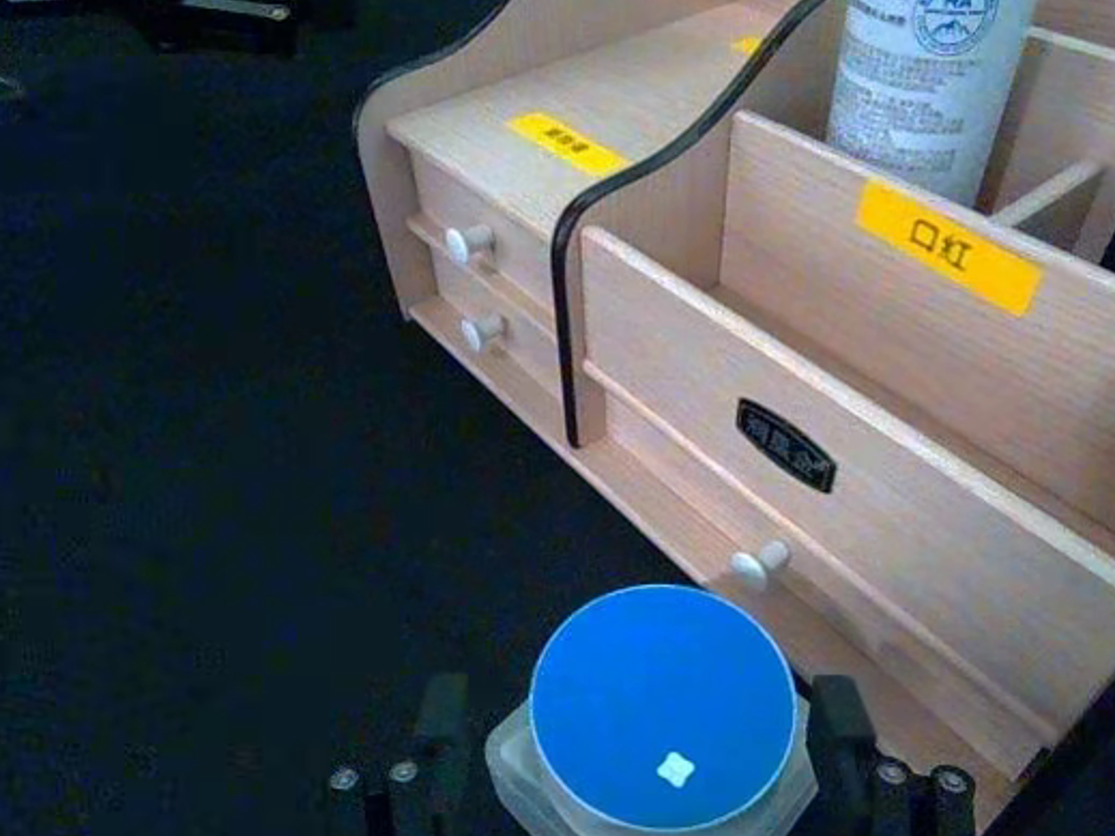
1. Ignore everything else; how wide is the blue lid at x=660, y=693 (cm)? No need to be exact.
5 centimetres
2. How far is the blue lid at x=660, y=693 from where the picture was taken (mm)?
170 millimetres
